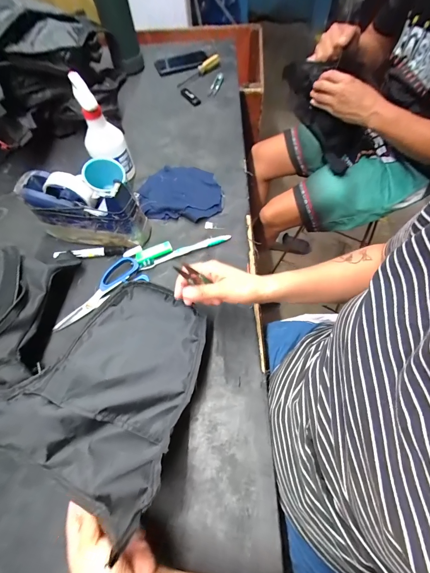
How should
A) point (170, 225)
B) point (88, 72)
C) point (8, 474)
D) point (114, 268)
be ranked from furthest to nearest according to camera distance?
point (88, 72) > point (170, 225) > point (114, 268) > point (8, 474)

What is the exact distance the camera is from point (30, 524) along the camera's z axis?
1.108 ft

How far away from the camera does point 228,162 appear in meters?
0.642

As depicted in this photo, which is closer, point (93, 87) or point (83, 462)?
point (83, 462)

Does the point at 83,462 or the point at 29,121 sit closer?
the point at 83,462

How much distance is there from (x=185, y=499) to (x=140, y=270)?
0.349m

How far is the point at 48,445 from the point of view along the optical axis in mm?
325

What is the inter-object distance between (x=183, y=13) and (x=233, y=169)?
49.71 inches

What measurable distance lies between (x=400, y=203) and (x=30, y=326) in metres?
0.921

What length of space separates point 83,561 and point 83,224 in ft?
1.483

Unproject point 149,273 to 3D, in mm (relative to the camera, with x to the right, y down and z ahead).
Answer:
(-121, -25, 503)

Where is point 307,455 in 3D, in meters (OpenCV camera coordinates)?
(0.104, 0.191, 0.306)

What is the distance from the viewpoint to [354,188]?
2.487 feet

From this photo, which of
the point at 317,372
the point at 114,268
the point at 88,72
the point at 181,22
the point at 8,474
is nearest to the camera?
the point at 317,372

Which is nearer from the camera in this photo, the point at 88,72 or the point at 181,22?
the point at 88,72

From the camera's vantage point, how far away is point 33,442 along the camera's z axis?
12.88 inches

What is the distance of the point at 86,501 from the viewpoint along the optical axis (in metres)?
0.288

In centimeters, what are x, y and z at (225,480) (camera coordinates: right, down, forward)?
(1.3, 24.8, 34.7)

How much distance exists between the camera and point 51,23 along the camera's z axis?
58.3cm

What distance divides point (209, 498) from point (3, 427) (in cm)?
26.8

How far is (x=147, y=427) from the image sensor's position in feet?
1.068

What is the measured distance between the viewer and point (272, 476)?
34.4 centimetres

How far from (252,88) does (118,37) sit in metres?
0.513
